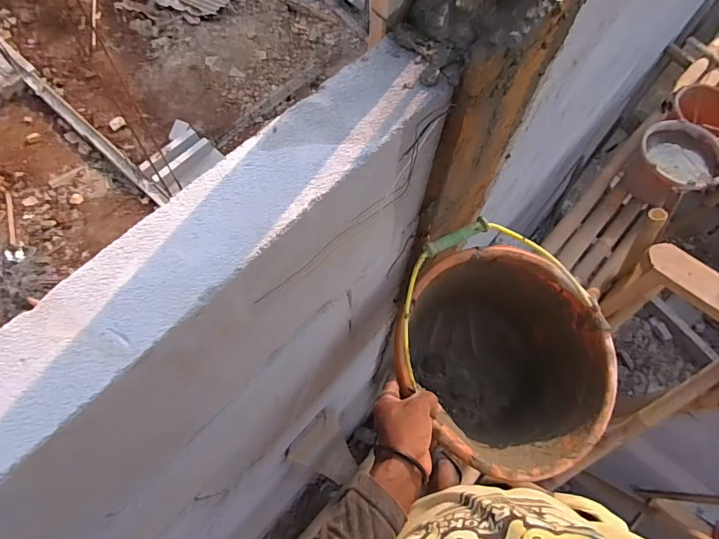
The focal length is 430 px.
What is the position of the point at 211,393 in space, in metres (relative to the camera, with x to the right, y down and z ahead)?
(-0.129, 0.108, 0.376)

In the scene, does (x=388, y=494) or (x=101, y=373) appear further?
(x=388, y=494)

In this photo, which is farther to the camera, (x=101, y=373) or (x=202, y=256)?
(x=202, y=256)

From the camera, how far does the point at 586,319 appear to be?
1.868 ft

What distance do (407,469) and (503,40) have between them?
39.5cm

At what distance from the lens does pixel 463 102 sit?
0.340m

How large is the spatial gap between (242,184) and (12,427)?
18.6 centimetres

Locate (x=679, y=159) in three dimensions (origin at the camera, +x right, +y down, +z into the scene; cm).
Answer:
(120.7, -41.6, 163.4)

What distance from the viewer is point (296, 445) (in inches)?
41.10

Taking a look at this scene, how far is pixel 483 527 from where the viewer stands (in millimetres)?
343

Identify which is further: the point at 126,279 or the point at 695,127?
the point at 695,127

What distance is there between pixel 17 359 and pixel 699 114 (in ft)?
7.225

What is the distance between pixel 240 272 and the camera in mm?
269

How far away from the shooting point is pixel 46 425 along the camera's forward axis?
229 millimetres

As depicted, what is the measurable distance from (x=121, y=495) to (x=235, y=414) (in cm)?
11.7

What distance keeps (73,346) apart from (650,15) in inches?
102.03

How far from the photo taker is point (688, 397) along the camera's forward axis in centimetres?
160.0

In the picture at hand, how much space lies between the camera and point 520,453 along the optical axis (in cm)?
56.9

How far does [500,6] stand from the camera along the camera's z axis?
1.086ft

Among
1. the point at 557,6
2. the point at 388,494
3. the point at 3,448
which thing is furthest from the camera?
the point at 388,494

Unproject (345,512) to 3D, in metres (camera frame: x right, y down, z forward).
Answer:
(-0.014, 0.236, 0.421)

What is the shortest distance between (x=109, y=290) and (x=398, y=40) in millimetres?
279

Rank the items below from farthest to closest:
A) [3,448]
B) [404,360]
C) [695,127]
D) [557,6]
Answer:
[695,127] → [404,360] → [557,6] → [3,448]
